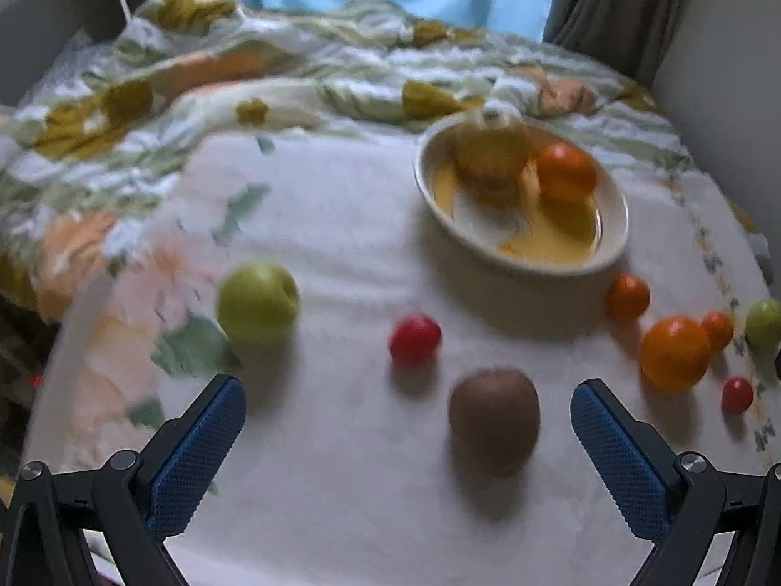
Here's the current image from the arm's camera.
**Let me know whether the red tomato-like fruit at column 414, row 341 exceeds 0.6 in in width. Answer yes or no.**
Yes.

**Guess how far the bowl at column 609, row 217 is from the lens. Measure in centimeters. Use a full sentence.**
From where the picture was taken, the bowl at column 609, row 217 is about 32.5 cm away.

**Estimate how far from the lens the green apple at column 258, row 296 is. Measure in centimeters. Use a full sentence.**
The range from the camera to the green apple at column 258, row 296 is 21.1 cm.

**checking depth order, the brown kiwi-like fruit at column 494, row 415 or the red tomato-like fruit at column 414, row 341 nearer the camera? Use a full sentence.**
The nearer to the camera, of the brown kiwi-like fruit at column 494, row 415 and the red tomato-like fruit at column 414, row 341, is the brown kiwi-like fruit.

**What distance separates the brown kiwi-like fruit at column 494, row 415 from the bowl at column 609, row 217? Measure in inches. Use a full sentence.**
The distance separating the brown kiwi-like fruit at column 494, row 415 and the bowl at column 609, row 217 is roughly 9.1 in.

